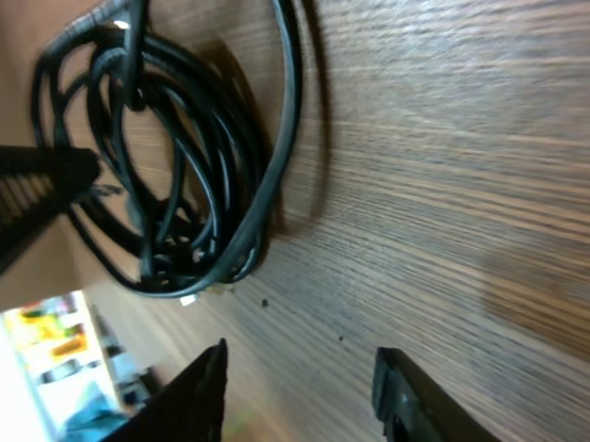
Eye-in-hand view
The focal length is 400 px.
is pixel (138, 361) nearer to camera compared to pixel (368, 355)
(A) Yes
(B) No
Answer:
(B)
is pixel (316, 319) closer than 30 cm to the camera
(A) No
(B) Yes
Answer:
(B)
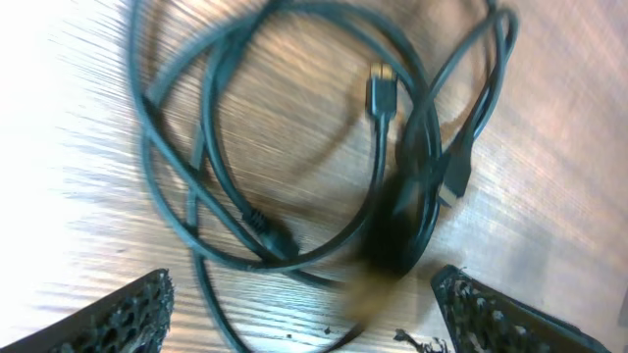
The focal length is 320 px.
is pixel (155, 290) nearer to camera compared to pixel (385, 277)
(A) No
(B) Yes
Answer:
(B)
is pixel (367, 37) closer than 27 cm to the camera
(A) No
(B) Yes
Answer:
(B)
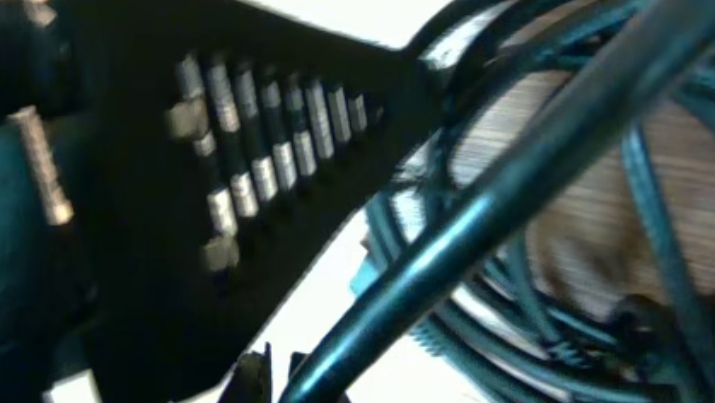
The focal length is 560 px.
is pixel (289, 164) nearer to camera compared to pixel (338, 258)
(A) No
(B) Yes
Answer:
(B)
is pixel (231, 79) closer than 10 cm to the camera
(A) Yes
(B) No
Answer:
(A)
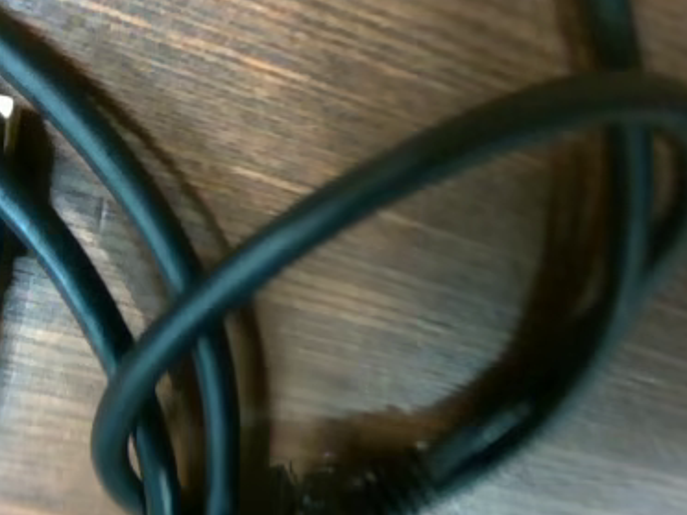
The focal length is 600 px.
is pixel (12, 287) nearer to camera compared to pixel (621, 390)
(A) Yes
(B) No
Answer:
(A)
is pixel (383, 423) closer than 5 cm to the camera
(A) No
(B) Yes
Answer:
(A)
